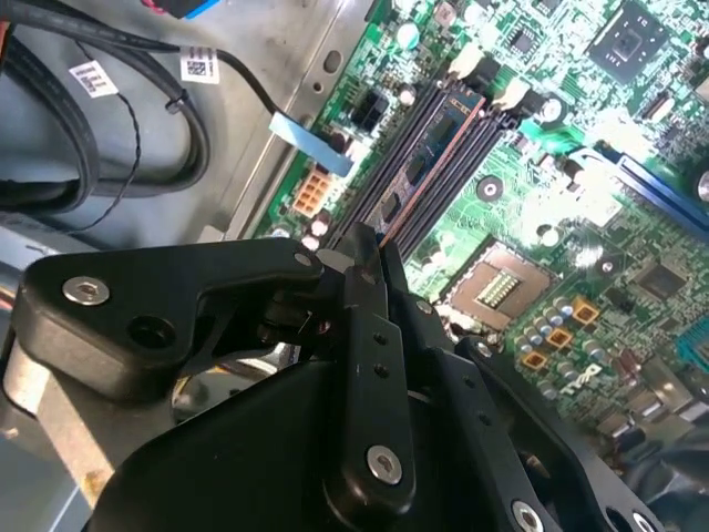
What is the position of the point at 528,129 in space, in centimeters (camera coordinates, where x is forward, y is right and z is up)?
(18.0, 7.2, 5.6)

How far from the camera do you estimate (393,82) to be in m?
0.170

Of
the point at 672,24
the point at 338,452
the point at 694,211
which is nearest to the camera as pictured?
the point at 338,452

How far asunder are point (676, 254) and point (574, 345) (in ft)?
0.218

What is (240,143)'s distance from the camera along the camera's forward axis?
19.8 centimetres

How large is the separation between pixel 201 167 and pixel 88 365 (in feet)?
0.489

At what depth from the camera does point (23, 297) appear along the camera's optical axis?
64 millimetres

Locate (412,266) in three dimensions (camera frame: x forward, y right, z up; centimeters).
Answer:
(21.3, 2.9, -0.1)

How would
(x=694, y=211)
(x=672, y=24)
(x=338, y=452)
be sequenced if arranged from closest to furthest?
(x=338, y=452) < (x=672, y=24) < (x=694, y=211)

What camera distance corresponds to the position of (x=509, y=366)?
11.5cm

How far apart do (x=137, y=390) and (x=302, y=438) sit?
2.6 cm

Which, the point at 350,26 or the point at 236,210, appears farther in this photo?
the point at 236,210

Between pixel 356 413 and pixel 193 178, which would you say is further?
pixel 193 178

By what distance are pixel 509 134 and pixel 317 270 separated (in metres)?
0.115

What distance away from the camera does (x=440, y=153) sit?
169 millimetres

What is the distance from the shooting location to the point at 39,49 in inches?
6.84

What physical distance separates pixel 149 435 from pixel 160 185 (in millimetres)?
160

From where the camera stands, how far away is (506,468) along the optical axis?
2.81 inches

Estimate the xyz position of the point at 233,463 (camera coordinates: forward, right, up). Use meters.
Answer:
(0.061, -0.017, -0.028)

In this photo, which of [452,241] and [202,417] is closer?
[202,417]

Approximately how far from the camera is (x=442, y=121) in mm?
172

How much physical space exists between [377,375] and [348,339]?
11 millimetres

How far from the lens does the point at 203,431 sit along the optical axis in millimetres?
63
